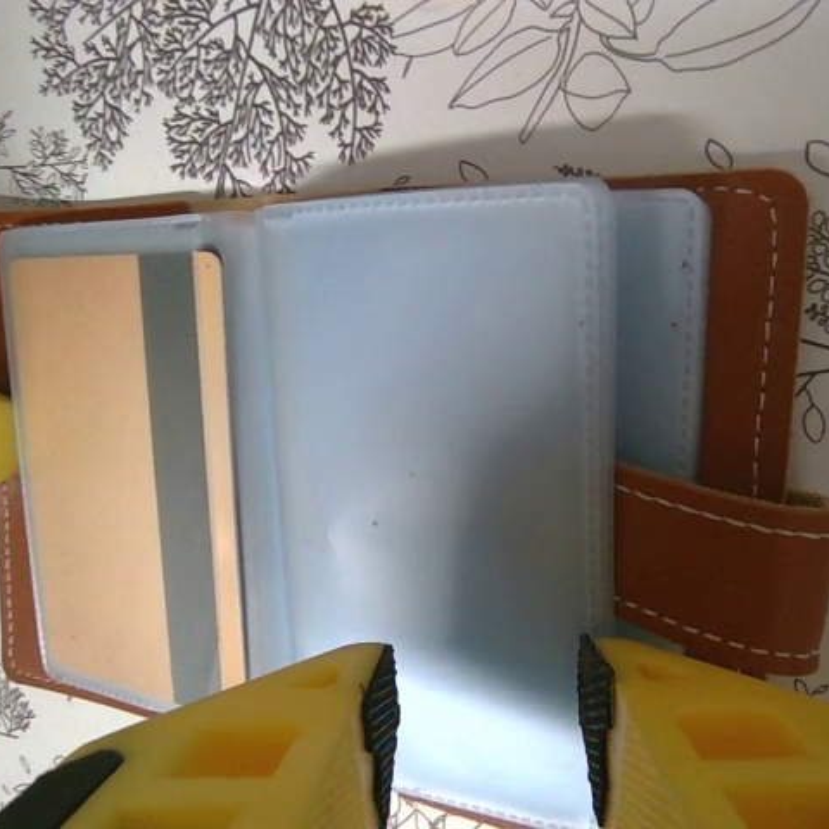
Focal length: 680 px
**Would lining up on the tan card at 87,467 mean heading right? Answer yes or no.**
No

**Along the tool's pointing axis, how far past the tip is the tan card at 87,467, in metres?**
Around 0.046 m forward.

